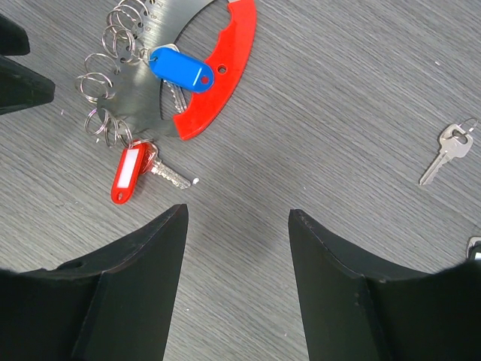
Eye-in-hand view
Query: If the image is given a quarter turn counterclockwise, would the red curved grip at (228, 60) end up above or below the silver key at (453, 148)?
Result: Below.
Query: Does a push to the right in the image carry the silver key at (453, 148) away from or toward the red curved grip?
Result: Away from.
